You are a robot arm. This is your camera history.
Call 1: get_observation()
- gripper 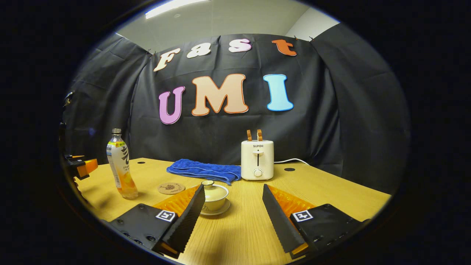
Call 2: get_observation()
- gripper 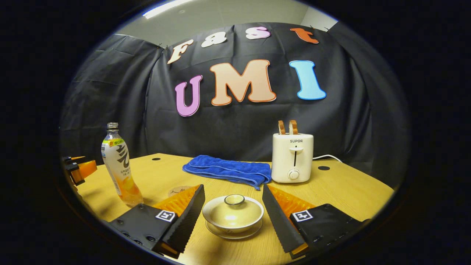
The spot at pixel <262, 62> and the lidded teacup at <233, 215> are 81 cm apart.
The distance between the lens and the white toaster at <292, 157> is 32 cm.
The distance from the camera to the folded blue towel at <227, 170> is 41 cm.
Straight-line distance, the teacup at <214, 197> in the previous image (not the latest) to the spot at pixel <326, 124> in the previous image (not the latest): 79 cm.
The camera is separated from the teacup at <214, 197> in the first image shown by 20 cm.
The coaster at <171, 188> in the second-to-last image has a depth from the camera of 31 cm.
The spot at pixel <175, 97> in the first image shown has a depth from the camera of 81 cm.
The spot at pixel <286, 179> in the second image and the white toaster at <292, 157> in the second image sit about 8 cm from each other.
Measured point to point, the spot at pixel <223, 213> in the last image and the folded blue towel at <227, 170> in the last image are 28 cm apart.
